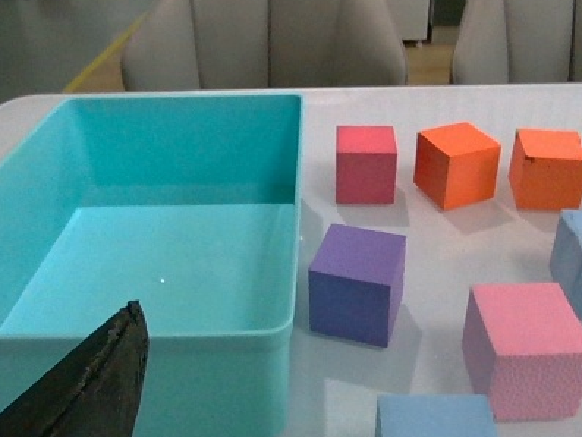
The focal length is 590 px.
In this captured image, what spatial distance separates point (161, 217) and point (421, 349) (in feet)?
0.926

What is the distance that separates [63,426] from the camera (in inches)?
2.96

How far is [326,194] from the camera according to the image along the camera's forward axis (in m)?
0.606

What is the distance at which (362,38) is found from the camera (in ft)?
3.077

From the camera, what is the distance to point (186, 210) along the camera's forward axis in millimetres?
584

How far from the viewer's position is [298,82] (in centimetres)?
103.5

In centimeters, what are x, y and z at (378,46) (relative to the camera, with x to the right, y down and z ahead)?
(14.2, -27.7, 91.9)

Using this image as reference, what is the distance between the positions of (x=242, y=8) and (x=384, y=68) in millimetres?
282

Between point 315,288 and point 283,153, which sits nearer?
point 315,288

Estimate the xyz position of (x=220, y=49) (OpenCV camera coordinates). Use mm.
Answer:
(-124, -300, 1021)

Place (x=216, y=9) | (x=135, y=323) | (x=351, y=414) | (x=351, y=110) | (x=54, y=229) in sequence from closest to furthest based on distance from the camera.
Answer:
(x=135, y=323)
(x=351, y=414)
(x=54, y=229)
(x=351, y=110)
(x=216, y=9)

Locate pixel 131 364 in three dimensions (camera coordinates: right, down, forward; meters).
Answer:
(-0.025, 0.023, 0.095)

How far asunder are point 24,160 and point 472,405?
0.394 metres

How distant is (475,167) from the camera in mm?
549

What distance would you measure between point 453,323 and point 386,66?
568 mm

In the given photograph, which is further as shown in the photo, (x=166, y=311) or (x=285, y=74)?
(x=285, y=74)

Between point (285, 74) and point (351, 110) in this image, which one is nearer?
point (351, 110)

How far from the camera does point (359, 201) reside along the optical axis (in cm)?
57.9

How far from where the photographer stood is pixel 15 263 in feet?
1.575

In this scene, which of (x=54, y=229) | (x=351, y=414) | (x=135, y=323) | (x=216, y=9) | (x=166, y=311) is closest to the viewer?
(x=135, y=323)

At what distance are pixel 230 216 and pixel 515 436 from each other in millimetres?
318

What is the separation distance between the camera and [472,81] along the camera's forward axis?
0.934m

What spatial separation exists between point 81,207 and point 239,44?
53.6 cm
